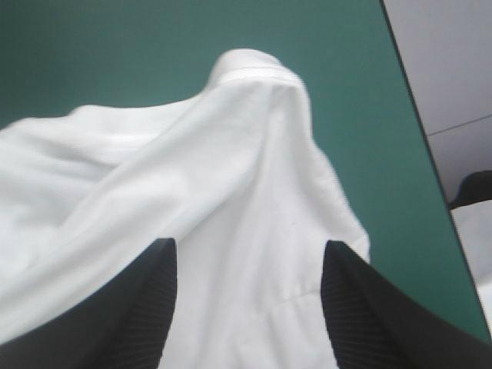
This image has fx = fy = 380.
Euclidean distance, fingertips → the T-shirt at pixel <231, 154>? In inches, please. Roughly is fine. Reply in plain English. Roughly 4 inches.
